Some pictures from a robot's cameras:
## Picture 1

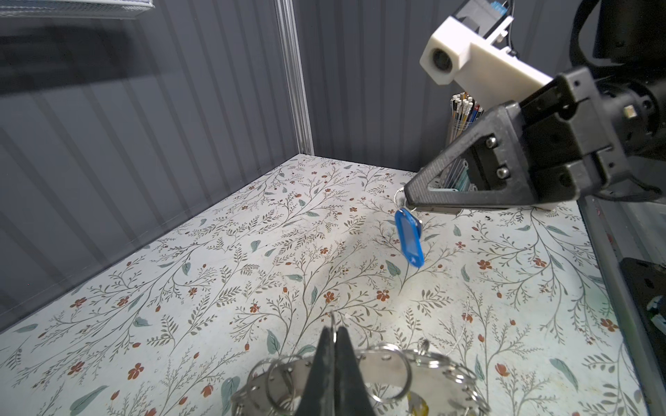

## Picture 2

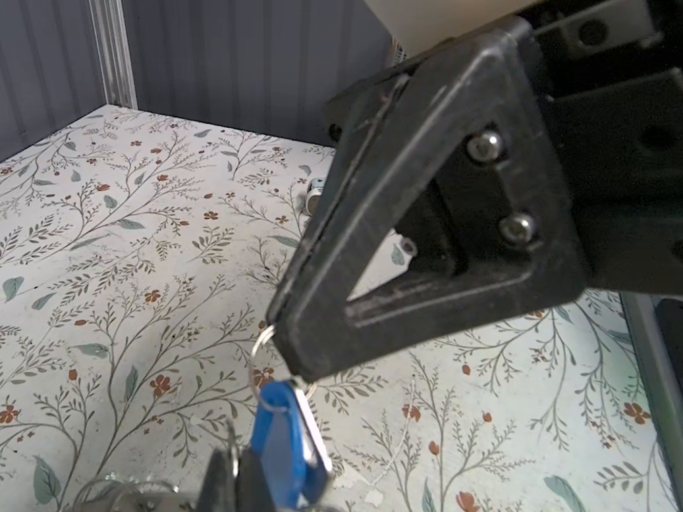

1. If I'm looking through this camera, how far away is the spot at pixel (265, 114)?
It's roughly 68.2 centimetres from the lens.
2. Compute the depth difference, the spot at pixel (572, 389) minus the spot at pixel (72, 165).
Estimated -14.9 centimetres.
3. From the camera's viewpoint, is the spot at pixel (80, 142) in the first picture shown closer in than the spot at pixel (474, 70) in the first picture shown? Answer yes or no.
no
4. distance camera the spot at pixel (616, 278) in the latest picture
Approximately 13.0 centimetres.
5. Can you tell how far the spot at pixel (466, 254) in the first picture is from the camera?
Its depth is about 37.1 centimetres.
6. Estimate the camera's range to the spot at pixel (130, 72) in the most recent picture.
About 70.1 centimetres from the camera.
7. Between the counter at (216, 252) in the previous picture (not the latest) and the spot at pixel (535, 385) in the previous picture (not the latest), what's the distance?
The distance is about 47.1 centimetres.
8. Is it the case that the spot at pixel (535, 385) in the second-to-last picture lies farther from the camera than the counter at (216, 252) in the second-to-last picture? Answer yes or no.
no
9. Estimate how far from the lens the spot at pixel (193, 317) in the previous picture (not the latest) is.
It's 32.8 centimetres away.
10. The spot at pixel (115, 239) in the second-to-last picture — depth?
Close to 45.7 centimetres.
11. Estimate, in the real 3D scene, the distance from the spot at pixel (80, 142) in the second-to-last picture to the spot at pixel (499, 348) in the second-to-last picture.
I get 66.8 centimetres.
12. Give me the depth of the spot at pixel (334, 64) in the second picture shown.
Roughly 61.4 centimetres.
